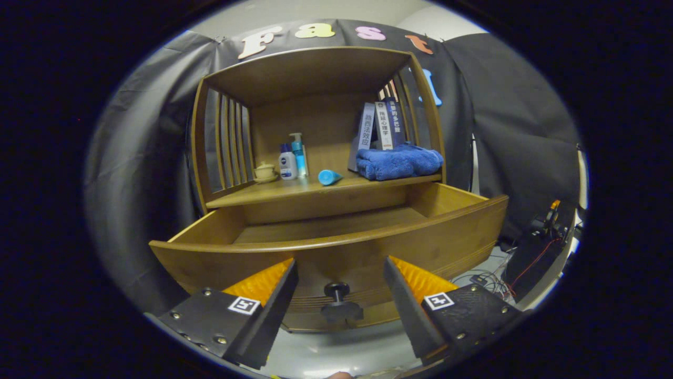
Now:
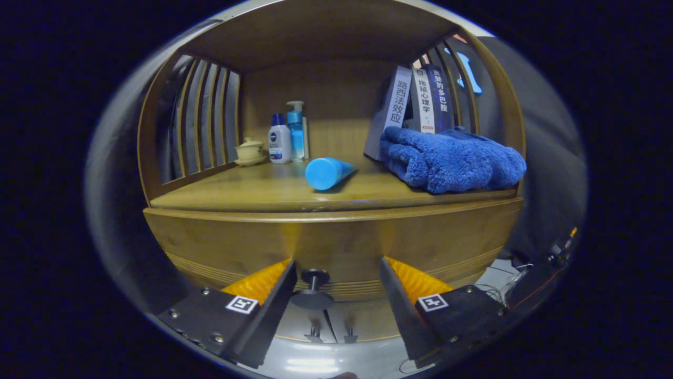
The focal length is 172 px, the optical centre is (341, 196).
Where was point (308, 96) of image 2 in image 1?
[304, 127]
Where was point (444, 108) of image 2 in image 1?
[397, 130]
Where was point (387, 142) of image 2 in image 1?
[359, 159]
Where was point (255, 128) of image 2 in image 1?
[265, 154]
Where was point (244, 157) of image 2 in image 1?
[261, 176]
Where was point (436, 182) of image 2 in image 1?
[378, 174]
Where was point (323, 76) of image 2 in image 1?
[313, 112]
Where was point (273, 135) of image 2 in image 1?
[283, 159]
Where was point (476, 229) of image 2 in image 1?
moved
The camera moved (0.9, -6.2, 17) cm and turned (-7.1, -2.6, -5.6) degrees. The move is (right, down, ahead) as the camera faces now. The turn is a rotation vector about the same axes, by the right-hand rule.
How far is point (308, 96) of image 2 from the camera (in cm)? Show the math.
Same point in image 1: (304, 127)
Lens distortion: too large to triangulate
Depth by eye ≈ 40.2 cm
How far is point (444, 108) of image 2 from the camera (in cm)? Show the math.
Same point in image 1: (397, 130)
Lens distortion: too large to triangulate
Depth by eye ≈ 25.9 cm
